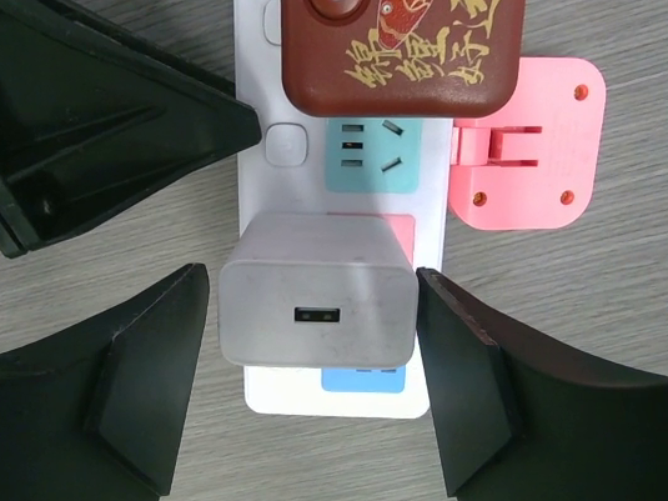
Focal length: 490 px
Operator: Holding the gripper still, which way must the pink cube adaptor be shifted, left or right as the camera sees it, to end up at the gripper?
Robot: left
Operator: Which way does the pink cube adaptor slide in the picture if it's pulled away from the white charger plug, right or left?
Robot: right
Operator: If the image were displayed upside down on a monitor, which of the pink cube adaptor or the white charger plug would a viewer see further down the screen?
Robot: the pink cube adaptor
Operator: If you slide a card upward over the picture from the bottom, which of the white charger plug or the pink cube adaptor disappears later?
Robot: the pink cube adaptor
